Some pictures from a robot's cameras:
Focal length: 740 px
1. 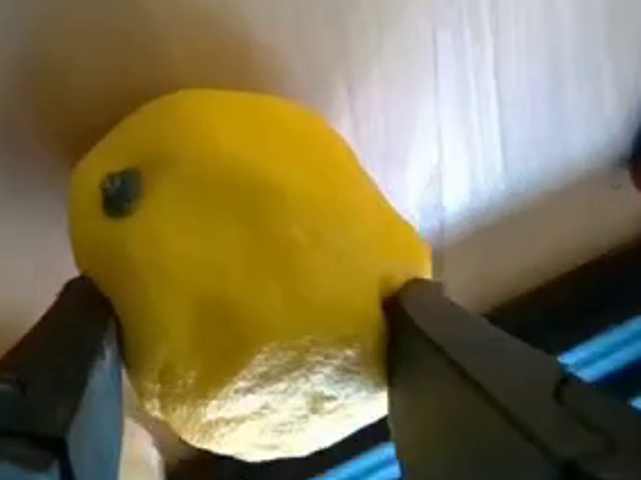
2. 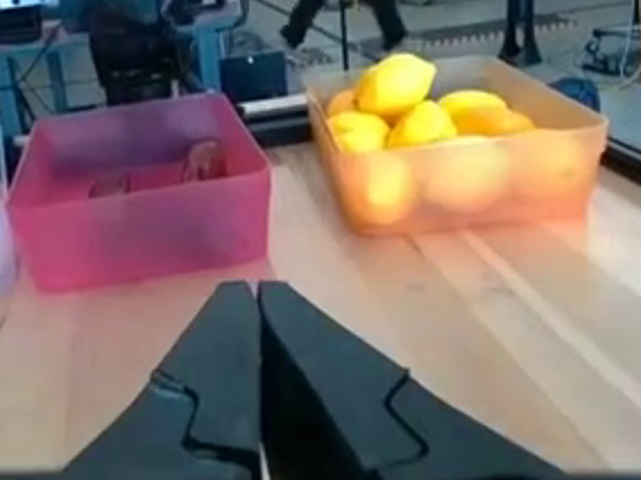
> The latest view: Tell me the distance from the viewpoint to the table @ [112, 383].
Estimated at 39.9cm.
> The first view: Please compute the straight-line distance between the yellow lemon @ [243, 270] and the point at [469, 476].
Around 3.5cm, point to point.
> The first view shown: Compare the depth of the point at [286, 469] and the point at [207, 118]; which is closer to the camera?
Closer: the point at [207, 118]
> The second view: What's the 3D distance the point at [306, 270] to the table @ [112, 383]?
The distance is about 16.4cm.
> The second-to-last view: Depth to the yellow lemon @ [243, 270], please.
9.6cm.
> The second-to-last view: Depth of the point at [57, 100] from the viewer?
10.4cm, roughly.
